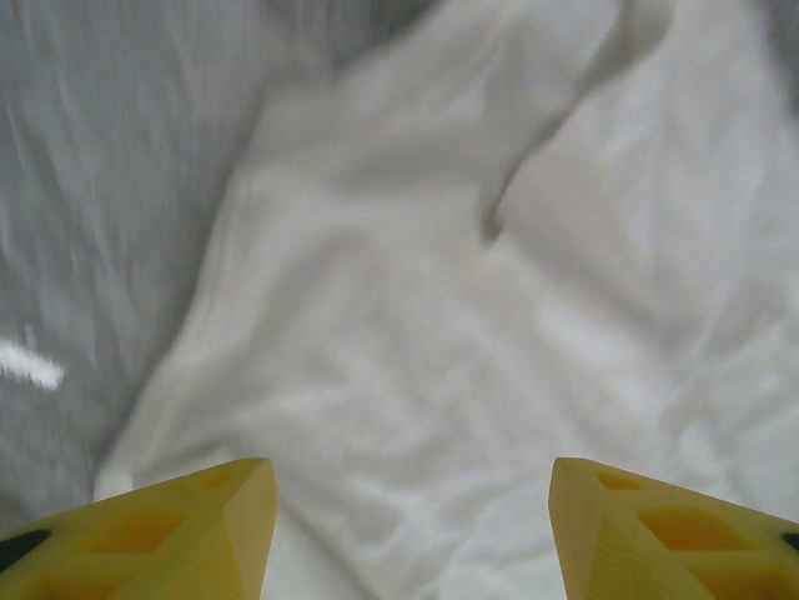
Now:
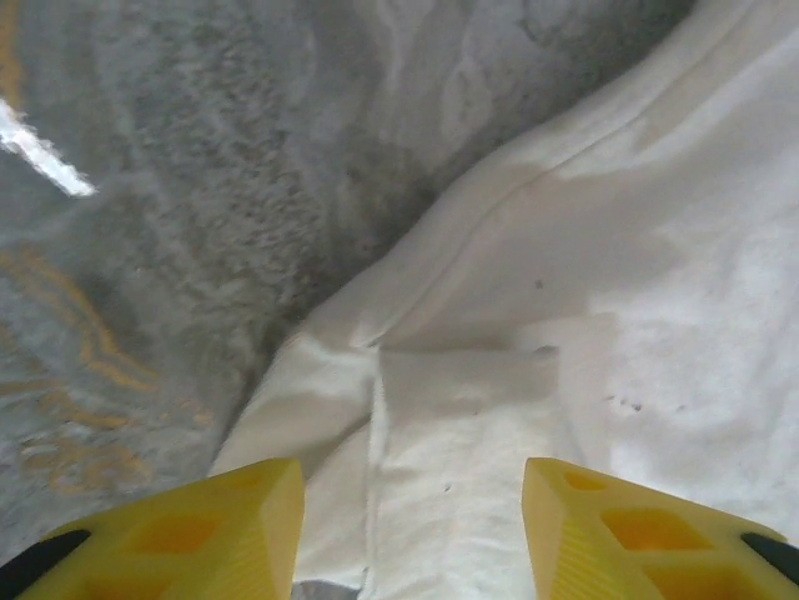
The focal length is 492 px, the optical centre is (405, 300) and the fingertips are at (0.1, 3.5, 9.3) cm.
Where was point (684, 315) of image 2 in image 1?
[334, 396]
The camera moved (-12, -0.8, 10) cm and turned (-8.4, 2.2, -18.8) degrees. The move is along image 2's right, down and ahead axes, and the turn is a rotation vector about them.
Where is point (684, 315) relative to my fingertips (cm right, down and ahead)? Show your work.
Same point in image 1: (334, 396)
Lens distortion: small
Without the rotation = (334, 396) rotated by (8.4, -2.2, 18.8) degrees = (301, 294)
Disparity in x = 301 − 684 = -383 px
Pixels from centre = 301 − 405 = -104 px
Depth = (focal length × move right − pixels from centre × move ahead) / disparity = (492 × (-12) − (-104) × 10) / (-383) = (-5904 − (-1040)) / (-383) = -4864 / (-383) = 12.7 cm
Right of the camera = (x − centre x) × depth / focal length = (684 − 405) × 12.7 / 492 = 7.2 cm
Down from the camera = (y − centre y) × depth / focal length = (315 − 300) × 12.7 / 492 = 0.4 cm
From the fingertips = (right, down, depth) − fingertips = (7.2, 0.4, 12.7) − (0.1, 3.5, 9.3) = (7.1, -3.1, 3.4) cm
Is that point where the fingertips would close? no
